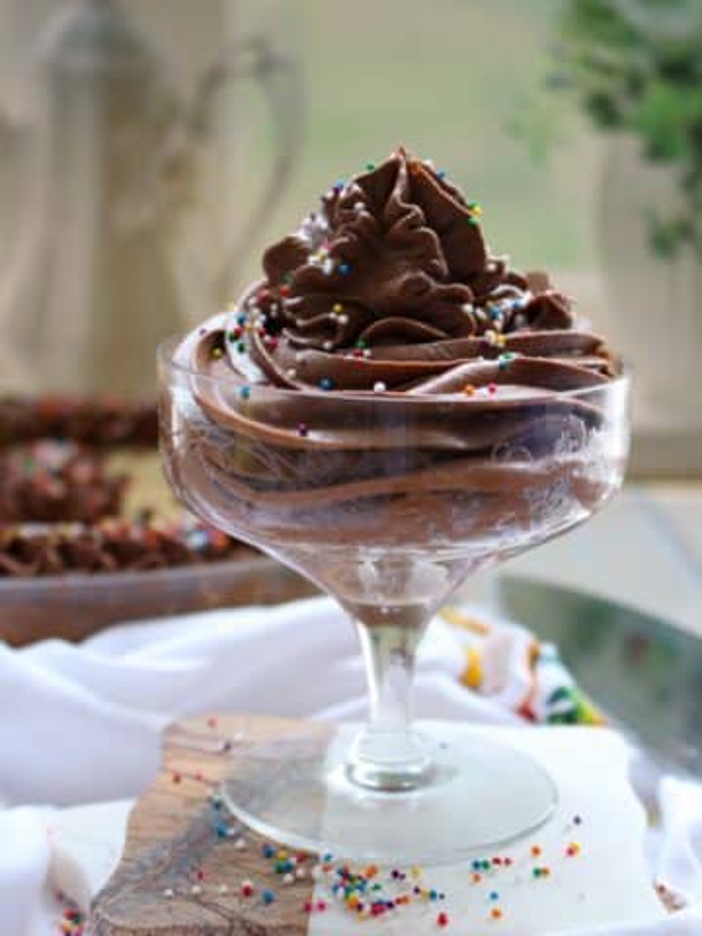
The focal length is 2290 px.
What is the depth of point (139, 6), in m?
0.968
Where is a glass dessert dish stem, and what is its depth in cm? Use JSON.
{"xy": [389, 712], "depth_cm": 48.6}
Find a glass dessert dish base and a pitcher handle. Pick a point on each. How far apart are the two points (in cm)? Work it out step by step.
Glass dessert dish base: at (390, 819), depth: about 46.4 cm
Pitcher handle: at (283, 121), depth: about 98.5 cm
Offset across the image: about 22.3 cm
Depth offset = 98.5 - 46.4 = 52.1 cm
Total distance = sqrt(offset across the image^2 + depth offset^2) = sqrt(22.3^2 + 52.1^2) = 56.7 cm
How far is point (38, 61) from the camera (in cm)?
96.8
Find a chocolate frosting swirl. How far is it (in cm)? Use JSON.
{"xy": [404, 351], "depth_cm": 44.6}
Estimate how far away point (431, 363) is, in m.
0.440
